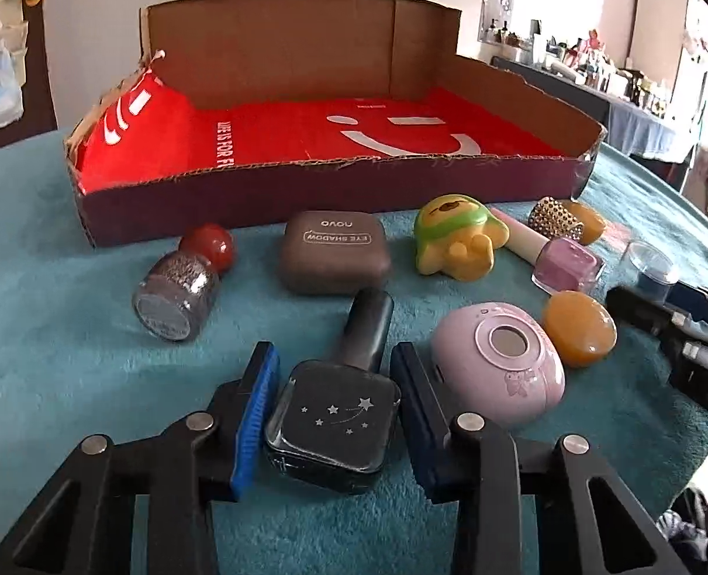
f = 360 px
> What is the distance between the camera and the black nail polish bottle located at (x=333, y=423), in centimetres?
9.3 cm
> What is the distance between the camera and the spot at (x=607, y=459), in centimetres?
10.0 cm
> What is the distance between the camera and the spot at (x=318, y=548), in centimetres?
8.1 cm
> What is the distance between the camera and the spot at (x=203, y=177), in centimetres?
14.7 cm
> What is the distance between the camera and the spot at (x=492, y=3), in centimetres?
113.2 cm
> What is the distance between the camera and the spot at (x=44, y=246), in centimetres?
15.8 cm
